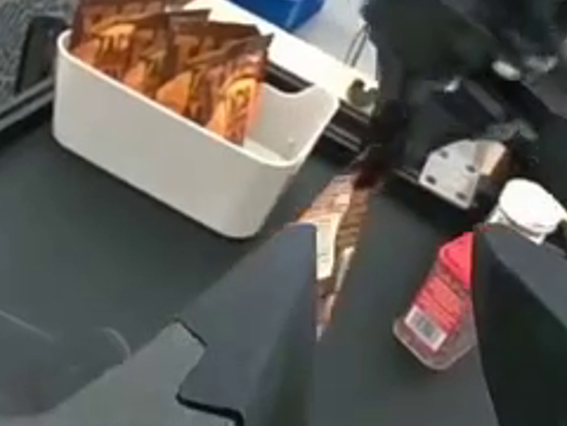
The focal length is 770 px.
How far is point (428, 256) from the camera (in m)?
0.644
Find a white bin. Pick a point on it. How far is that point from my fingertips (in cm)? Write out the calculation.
Where the fingertips would meet: pixel (389, 270), depth ≈ 11.0 cm
White bin: pixel (220, 178), depth ≈ 53.8 cm
Forward = object depth − fingertip depth = 53.8 − 11.0 = 42.8 cm
Right of the fingertips ≈ -7.8 cm
Down from the fingertips ≈ 1.1 cm
Straight-line distance = √(forward² + right² + down²) = √(42.8² + (-7.8)² + 1.1²) = 43.5 cm
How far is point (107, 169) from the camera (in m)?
0.575
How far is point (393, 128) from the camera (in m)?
0.364
